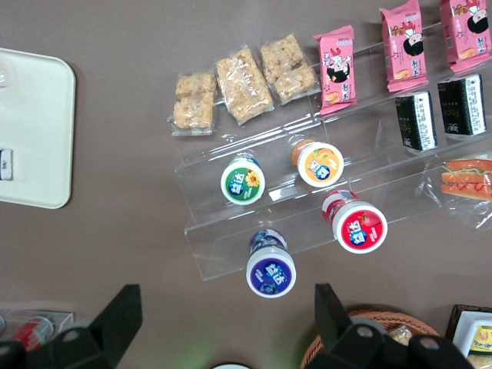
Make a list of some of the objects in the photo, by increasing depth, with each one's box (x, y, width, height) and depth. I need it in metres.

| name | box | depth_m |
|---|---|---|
| white plastic jar | [321, 190, 66, 64] | 0.311 |
| white plastic jar | [247, 229, 50, 69] | 0.323 |
| packaged sandwich | [441, 158, 51, 43] | 0.348 |
| white plastic jar | [291, 139, 53, 49] | 0.361 |
| white plastic jar | [221, 153, 44, 52] | 0.365 |
| black box | [438, 74, 49, 61] | 0.371 |
| black box | [395, 91, 42, 60] | 0.375 |
| pink snack package | [380, 0, 48, 92] | 0.421 |
| pink snack package | [440, 0, 52, 72] | 0.423 |
| pink snack package | [314, 25, 43, 90] | 0.430 |
| packaged sandwich | [260, 34, 59, 71] | 0.454 |
| packaged sandwich | [169, 72, 48, 64] | 0.463 |
| packaged sandwich | [216, 47, 58, 78] | 0.466 |
| white tray | [0, 48, 75, 161] | 0.511 |
| brown wicker basket | [301, 311, 138, 58] | 0.546 |
| red can | [12, 316, 42, 35] | 0.555 |
| clear acrylic display stand | [0, 309, 75, 32] | 0.592 |

